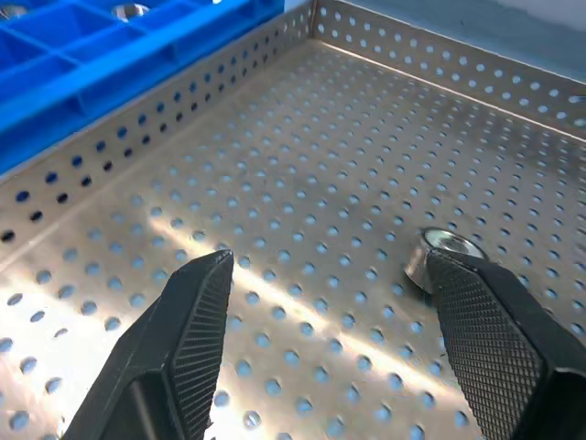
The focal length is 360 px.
What depth does the camera see the spot at (254, 372) at?
Options: 4.6 inches | 9.7 inches | 6.7 inches
6.7 inches

What depth does the camera see the spot at (531, 322) at?
Options: 2.5 inches | 1.5 inches | 0.9 inches | 0.5 inches
2.5 inches

What depth does the camera see the spot at (422, 193) at?
Options: 19.7 inches | 70.3 inches | 10.5 inches | 37.2 inches
10.5 inches

What depth does the camera see the spot at (426, 214) at?
Options: 19.8 inches | 10.0 inches
10.0 inches

What depth does the camera see the spot at (526, 275) at?
Options: 2.5 inches | 8.9 inches | 3.9 inches | 5.9 inches
8.9 inches

What depth does the camera see the spot at (426, 176) at?
Options: 11.0 inches | 5.7 inches | 3.0 inches | 20.9 inches
11.0 inches

Let me know the depth of the spot at (513, 151).
Options: 24.0 inches | 6.2 inches | 12.2 inches | 3.2 inches
12.2 inches

Give the 3D distance separating the spot at (422, 193) and the spot at (254, 372).
Options: 2.1 inches | 3.1 inches | 6.9 inches | 4.6 inches
6.9 inches

